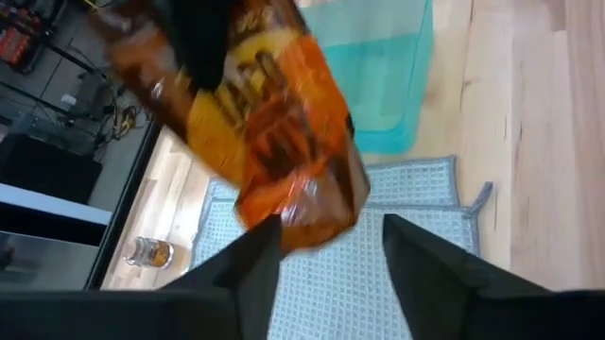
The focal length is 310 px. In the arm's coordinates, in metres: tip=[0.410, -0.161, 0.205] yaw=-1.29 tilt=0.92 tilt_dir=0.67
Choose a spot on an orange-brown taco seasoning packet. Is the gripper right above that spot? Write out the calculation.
Orange-brown taco seasoning packet: at (261, 127)
Going straight down, the gripper lands at: (422, 287)
Error right in the picture: about -0.024 m
Error up in the picture: about 0.041 m
Picture right, in the arm's axes = (cos(yaw), sin(yaw)) = (cos(-1.29), sin(-1.29)) = (0.277, -0.961)
Picture up, in the arm's axes = (-sin(yaw), cos(yaw)) = (0.961, 0.277)
Move = error right * picture right + error up * picture up = -0.024 * (0.277, -0.961) + 0.041 * (0.961, 0.277) = (0.033, 0.034) m
Target = tip + move = (0.410, -0.161) + (0.033, 0.034) = (0.443, -0.127) m
Length of the move = sqrt(0.033^2 + 0.034^2) = 0.047 m
Lined up (within 0.02 m)? 0.047 >= 0.02, so no
